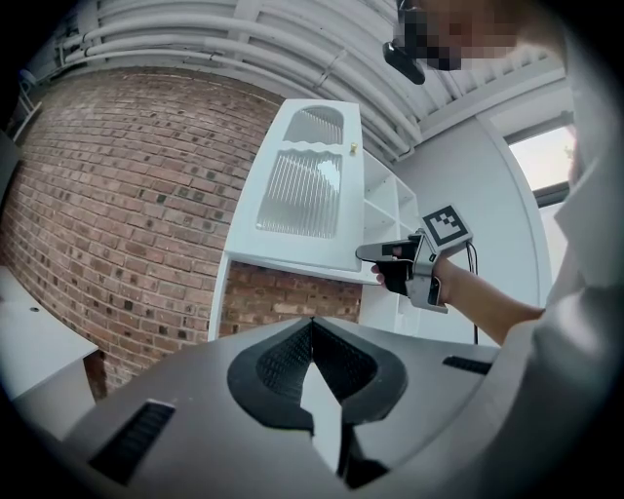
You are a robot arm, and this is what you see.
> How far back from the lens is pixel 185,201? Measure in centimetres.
Approximately 50.7 cm
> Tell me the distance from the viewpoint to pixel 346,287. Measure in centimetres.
Approximately 86.5 cm
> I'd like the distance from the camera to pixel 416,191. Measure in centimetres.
Approximately 120.1 cm
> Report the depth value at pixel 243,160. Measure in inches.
Approximately 25.9 in
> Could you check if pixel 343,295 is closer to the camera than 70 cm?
Nope
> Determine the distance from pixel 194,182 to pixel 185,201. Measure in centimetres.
Approximately 9.6 cm
